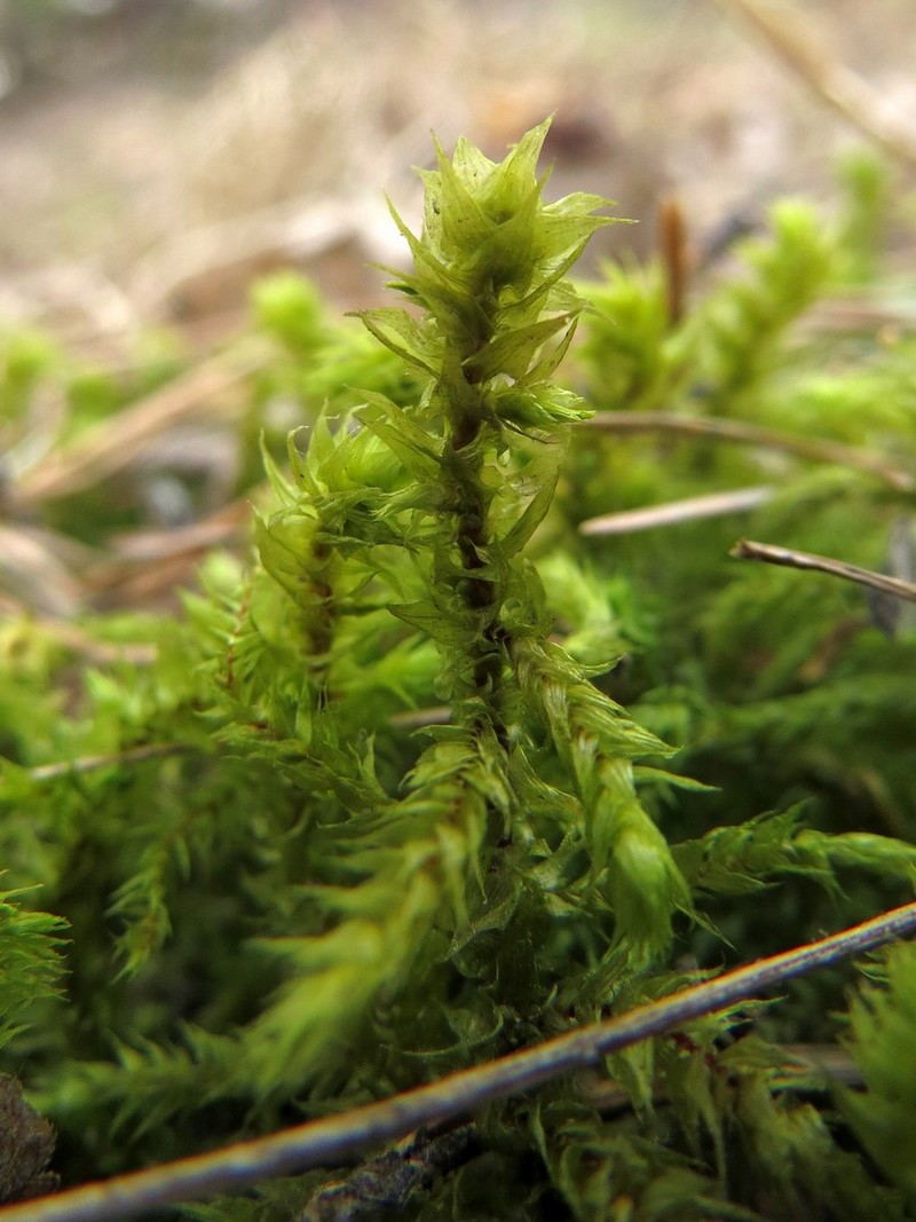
straight-line distance the thin brown twig seen at (134, 430) to the wood fragment seen at (677, 511) (cm)	4.5
the spot at (511, 302) camera depth (cm)	4.6
measured distance the spot at (511, 302) to the spot at (492, 672) (cm)	1.4
